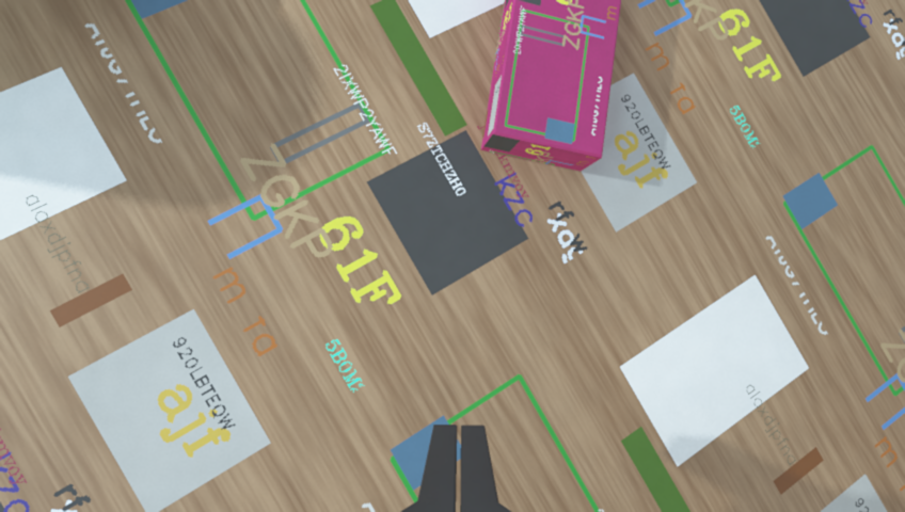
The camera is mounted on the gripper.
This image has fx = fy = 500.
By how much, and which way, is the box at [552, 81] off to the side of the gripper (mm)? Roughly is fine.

34 mm right

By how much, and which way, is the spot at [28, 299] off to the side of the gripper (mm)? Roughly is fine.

147 mm left

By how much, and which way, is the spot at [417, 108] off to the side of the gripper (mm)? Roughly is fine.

18 mm left

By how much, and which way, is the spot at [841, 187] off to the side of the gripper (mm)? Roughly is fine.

175 mm right

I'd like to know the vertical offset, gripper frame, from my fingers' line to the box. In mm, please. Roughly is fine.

91 mm up

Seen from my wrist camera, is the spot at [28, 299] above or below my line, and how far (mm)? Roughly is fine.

20 mm up

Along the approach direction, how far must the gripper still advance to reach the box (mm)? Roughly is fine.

89 mm

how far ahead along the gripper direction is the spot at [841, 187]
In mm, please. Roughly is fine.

121 mm

